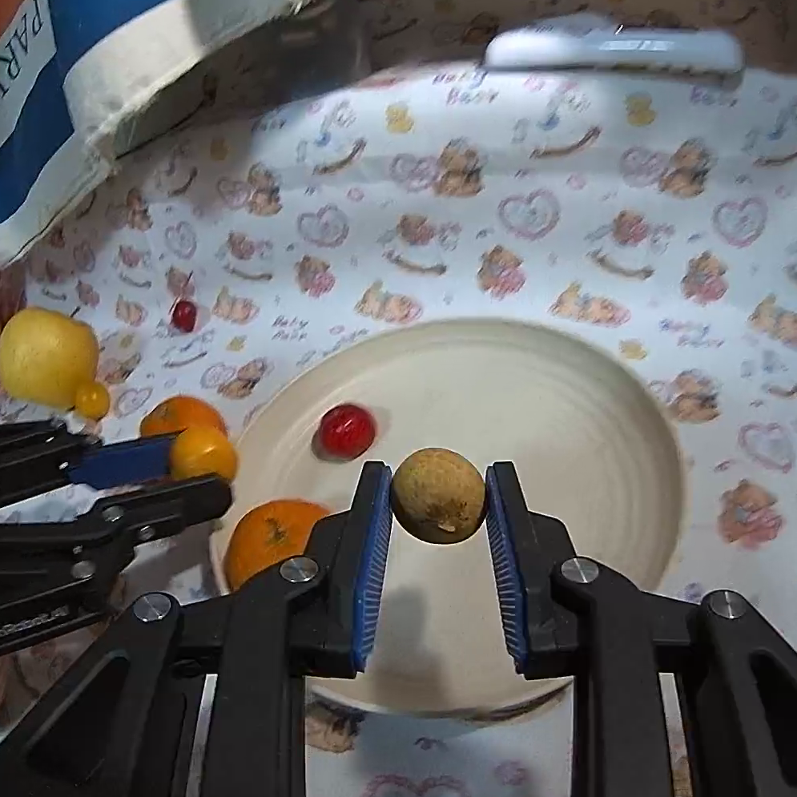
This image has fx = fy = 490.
### From the camera's view, is it untrue that the orange at (272, 540) is not to the left of the small brown fruit at (439, 494)?
yes

### Which side edge, right or left, would the plate at (599, 370) leave the frame through if it took the shortest horizontal path out?
right

### Which side of the photo is the plate at (599, 370) not on, left or right?
left

### To slip past the orange at (272, 540) without contact, should the gripper travel along the right or left part of the frame?
right

### Would a depth camera at this viewpoint give the orange at (272, 540) a greater depth reading than the red cherry tomato at (347, 430)?
no

